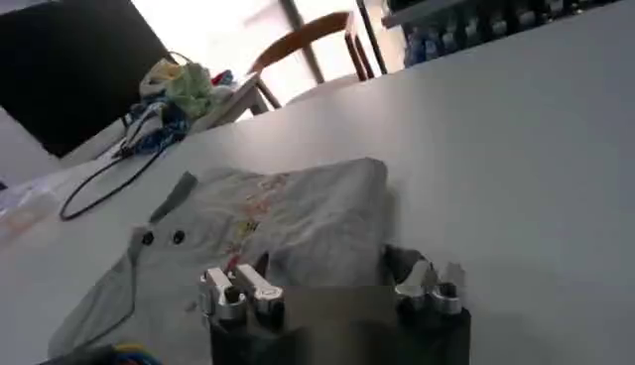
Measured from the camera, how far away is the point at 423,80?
0.427 meters

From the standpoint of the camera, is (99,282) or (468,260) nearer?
(468,260)

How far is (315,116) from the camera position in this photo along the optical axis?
50.4 centimetres

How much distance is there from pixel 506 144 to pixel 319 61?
1.858 meters

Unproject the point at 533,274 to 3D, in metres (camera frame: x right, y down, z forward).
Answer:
(0.114, 0.046, 0.174)

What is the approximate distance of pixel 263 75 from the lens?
7.125 feet

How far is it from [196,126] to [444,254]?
2.570 feet

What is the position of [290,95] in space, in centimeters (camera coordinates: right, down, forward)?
(-20.7, -62.4, 220.4)

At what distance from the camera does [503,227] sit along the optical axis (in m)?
0.205

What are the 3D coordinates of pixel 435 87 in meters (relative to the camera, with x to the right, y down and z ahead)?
(0.138, -0.122, 0.397)

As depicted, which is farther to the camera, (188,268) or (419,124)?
(419,124)

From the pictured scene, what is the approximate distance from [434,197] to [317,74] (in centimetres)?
191.7

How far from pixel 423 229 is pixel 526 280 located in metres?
0.072

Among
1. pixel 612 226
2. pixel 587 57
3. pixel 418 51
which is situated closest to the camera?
pixel 612 226

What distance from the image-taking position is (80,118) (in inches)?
35.14

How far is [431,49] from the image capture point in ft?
3.788

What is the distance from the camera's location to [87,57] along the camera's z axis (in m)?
0.936

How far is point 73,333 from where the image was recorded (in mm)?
319

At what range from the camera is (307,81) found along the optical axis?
2099 mm

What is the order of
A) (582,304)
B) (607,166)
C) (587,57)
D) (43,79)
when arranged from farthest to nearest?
1. (43,79)
2. (587,57)
3. (607,166)
4. (582,304)

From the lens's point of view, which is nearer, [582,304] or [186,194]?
[582,304]

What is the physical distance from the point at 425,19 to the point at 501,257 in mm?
1319

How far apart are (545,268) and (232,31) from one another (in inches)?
88.76
